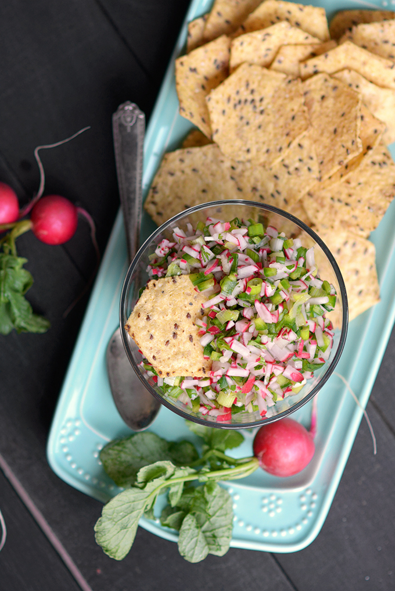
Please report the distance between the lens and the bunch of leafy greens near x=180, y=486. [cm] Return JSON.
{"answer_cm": 26.5}
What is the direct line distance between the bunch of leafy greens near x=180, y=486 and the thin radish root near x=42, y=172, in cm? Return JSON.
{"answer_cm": 17.1}
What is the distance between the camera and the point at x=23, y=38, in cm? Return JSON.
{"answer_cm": 28.9}
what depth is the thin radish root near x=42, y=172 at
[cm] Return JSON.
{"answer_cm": 29.1}
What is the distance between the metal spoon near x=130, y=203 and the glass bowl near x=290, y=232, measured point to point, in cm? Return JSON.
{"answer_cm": 7.7}
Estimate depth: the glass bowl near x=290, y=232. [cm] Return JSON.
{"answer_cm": 25.2}
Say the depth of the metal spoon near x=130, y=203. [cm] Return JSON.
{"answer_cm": 26.8}
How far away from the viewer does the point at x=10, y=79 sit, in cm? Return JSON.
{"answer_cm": 29.1}
